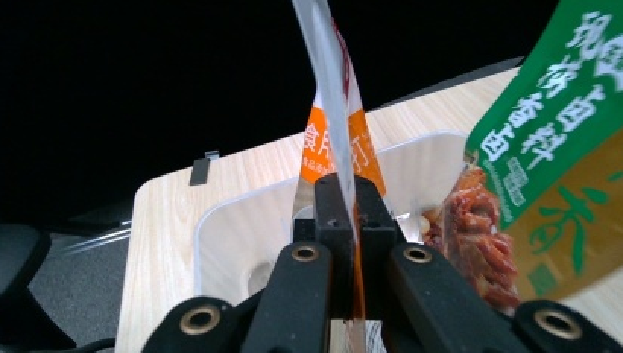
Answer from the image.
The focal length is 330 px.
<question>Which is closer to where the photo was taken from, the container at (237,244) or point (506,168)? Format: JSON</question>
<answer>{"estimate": "point (506,168)"}</answer>
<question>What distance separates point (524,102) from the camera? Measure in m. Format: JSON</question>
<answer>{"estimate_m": 0.221}</answer>
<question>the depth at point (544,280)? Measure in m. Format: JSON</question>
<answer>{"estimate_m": 0.163}</answer>
